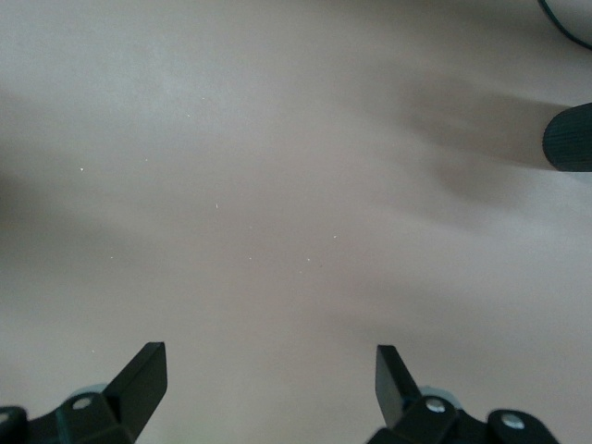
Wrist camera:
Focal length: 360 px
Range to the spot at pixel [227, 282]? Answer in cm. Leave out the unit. 58.4
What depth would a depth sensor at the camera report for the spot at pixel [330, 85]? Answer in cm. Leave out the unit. 53.6
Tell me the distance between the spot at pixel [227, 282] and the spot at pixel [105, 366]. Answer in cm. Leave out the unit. 26.5
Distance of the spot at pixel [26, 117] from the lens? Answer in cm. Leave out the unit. 55.4
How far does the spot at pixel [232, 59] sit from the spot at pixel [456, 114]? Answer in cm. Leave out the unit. 34.7
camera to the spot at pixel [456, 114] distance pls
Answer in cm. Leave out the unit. 53.7
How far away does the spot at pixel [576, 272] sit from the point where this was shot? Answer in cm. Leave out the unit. 56.8
